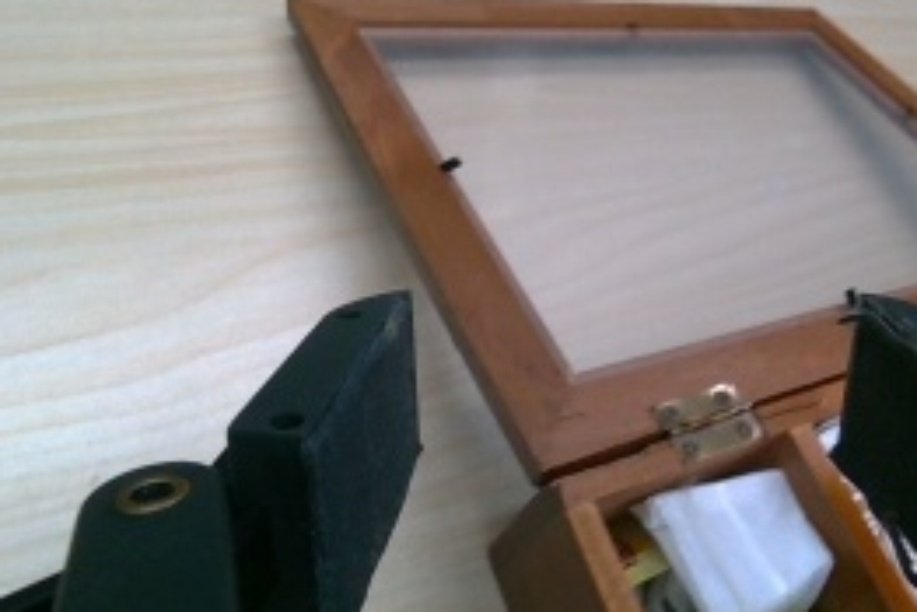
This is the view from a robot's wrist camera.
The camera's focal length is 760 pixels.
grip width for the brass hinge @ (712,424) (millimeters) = 14
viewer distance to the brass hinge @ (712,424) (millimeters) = 173
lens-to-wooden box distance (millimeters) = 297
